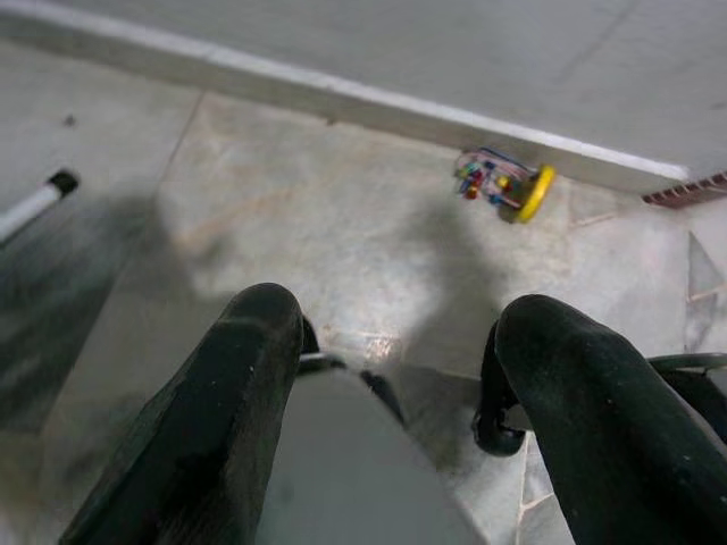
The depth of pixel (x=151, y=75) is 616 millimeters.
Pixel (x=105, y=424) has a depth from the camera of 578 millimeters.
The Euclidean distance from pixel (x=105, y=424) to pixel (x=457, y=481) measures 466 millimeters.
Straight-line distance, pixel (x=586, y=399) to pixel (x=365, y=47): 499 millimeters.
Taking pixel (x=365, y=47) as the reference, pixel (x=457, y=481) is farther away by 133 millimeters.
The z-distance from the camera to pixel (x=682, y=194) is 651 millimeters.
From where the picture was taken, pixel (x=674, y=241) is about 715 millimeters away.
